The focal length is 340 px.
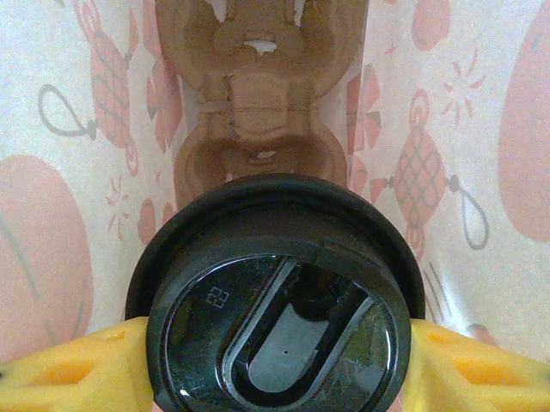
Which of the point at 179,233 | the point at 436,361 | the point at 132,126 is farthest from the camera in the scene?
the point at 132,126

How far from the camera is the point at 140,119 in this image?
14.5 centimetres

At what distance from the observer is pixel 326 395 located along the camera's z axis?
0.088 m

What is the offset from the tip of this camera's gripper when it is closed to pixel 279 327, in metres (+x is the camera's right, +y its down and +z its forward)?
(0.001, -0.007, -0.011)

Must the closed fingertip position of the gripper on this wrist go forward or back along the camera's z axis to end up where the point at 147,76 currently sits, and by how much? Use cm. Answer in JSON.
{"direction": "forward", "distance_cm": 6.1}

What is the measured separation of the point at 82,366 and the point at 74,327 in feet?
0.097

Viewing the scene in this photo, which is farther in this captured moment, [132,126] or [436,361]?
[132,126]

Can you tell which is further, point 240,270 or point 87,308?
point 87,308

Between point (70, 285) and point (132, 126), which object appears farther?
point (132, 126)

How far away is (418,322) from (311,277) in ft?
0.108

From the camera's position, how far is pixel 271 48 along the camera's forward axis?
0.682 feet

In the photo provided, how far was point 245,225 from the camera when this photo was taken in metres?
0.082

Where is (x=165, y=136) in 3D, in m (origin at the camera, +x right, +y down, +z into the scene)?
(-0.060, -0.040, 0.186)

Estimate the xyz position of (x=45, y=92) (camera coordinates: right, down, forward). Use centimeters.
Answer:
(-5.4, -2.7, 7.8)

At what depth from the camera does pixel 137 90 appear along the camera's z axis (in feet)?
0.467

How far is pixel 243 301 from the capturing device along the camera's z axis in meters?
0.081

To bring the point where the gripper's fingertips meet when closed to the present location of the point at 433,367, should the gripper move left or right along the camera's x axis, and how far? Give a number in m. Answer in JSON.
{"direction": "right", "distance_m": 0.033}

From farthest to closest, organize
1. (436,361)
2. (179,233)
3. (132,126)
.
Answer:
(132,126) > (179,233) > (436,361)

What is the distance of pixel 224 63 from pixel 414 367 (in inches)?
7.05

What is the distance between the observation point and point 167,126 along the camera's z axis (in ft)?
0.622

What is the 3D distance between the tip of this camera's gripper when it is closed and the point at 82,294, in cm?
5.8

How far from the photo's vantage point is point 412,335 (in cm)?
8.3

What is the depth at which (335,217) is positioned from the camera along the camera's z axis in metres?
0.091

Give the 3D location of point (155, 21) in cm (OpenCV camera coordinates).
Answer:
(-5.9, -9.2, 16.5)

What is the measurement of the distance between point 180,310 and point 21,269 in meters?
0.035

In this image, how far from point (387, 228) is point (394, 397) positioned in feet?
0.144

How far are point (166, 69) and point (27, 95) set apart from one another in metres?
0.124
